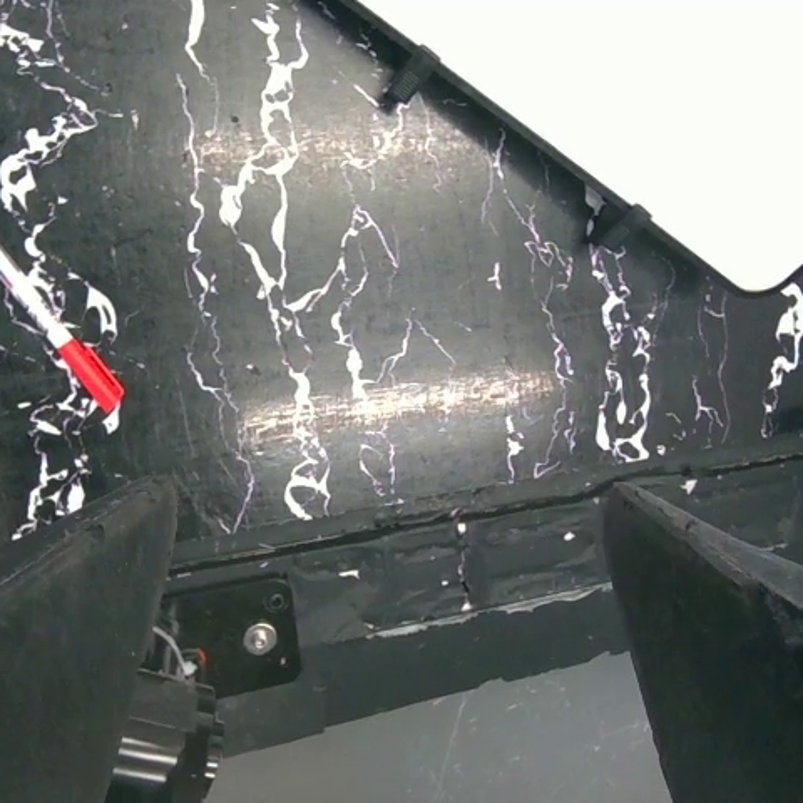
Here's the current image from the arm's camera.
<question>The gripper must shift which way to line up with the whiteboard at (738, 116), left or right?</question>
<answer>right</answer>
<question>What's the depth to the whiteboard at (738, 116) in meters? Just the number.</question>
<answer>0.39</answer>
